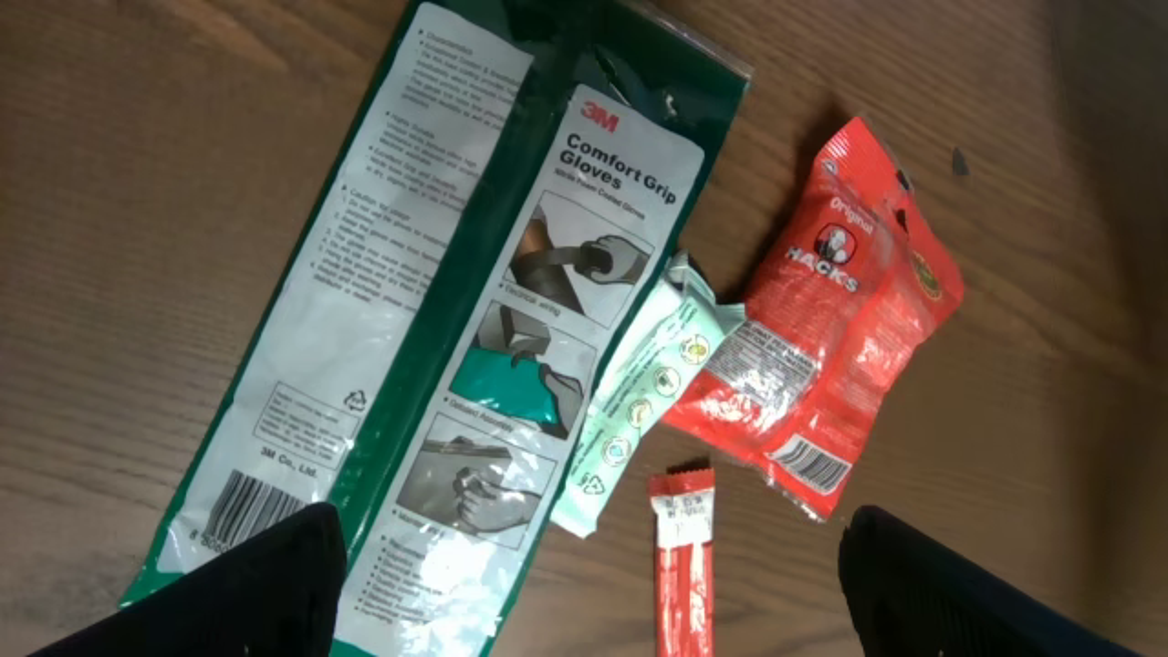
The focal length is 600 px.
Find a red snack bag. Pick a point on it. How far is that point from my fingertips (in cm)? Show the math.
Where the fingertips would meet: at (581, 539), depth ≈ 9.5 cm
Red snack bag: at (858, 289), depth ≈ 26.2 cm
Forward = object depth − fingertip depth = 26.2 − 9.5 = 16.7 cm
Right of the fingertips ≈ 12.1 cm
Down from the fingertips ≈ -5.2 cm
Total distance = √(forward² + right² + down²) = √(16.7² + 12.1² + (-5.2)²) = 21.3 cm
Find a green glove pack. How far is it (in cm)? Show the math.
Location: (550, 106)
Edges: (291, 259), (586, 399)
Apparent size = √((586 − 291)² + (399 − 259)²) = 327 px
Physical size ≈ 12.6 cm
Distance from the camera = focal length × physical size ÷ apparent size = 600 × 12.6 ÷ 327 = 23.1 cm
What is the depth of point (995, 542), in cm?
35.9
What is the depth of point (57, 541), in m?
0.22
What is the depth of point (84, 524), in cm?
22.2
